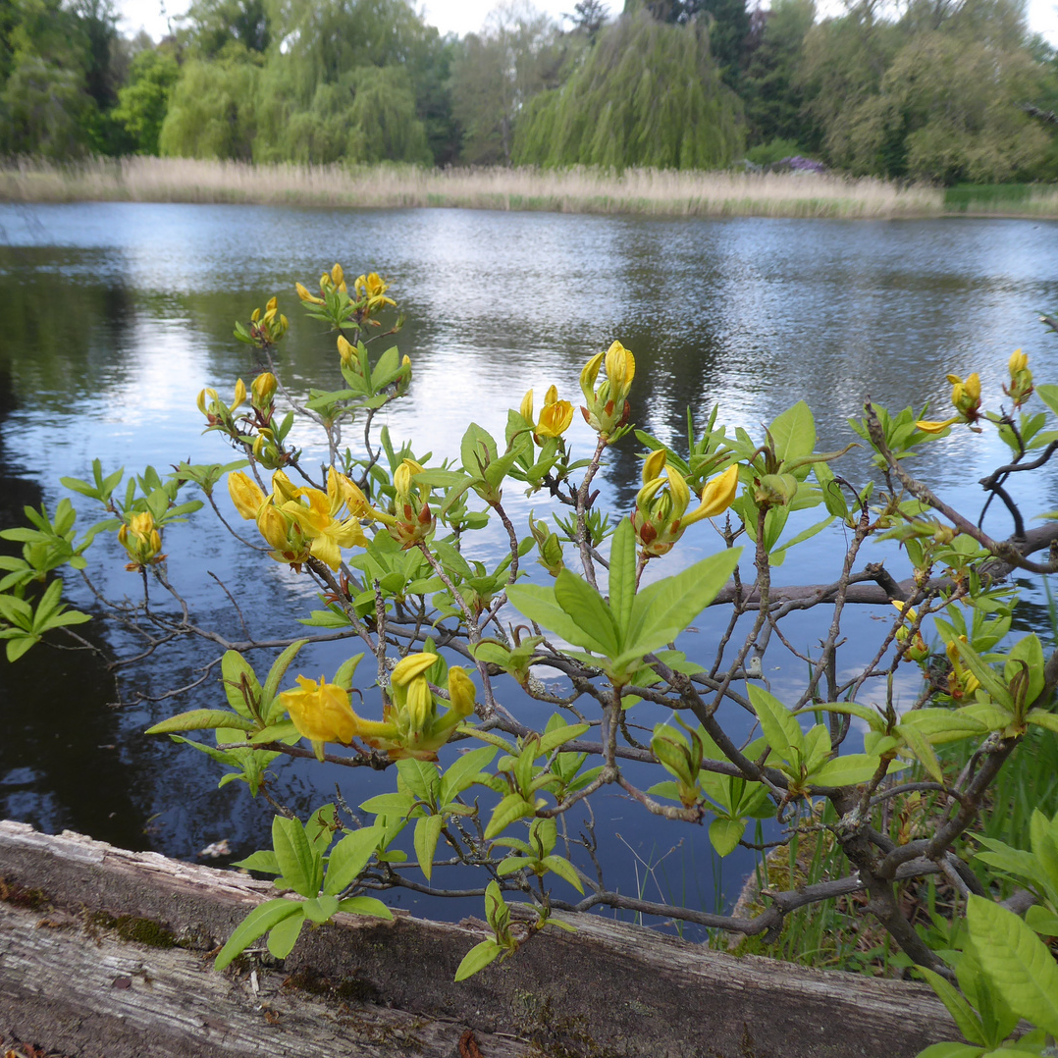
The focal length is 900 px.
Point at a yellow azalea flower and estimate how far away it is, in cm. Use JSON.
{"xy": [673, 503], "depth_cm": 38.5}
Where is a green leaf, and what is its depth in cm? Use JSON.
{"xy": [677, 601], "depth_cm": 35.9}
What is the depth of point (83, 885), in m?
0.449
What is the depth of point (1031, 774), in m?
0.495
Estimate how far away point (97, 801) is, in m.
0.568
